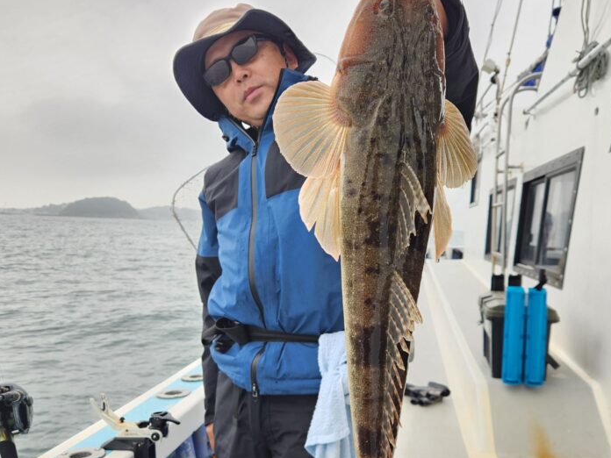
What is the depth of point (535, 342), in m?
2.235
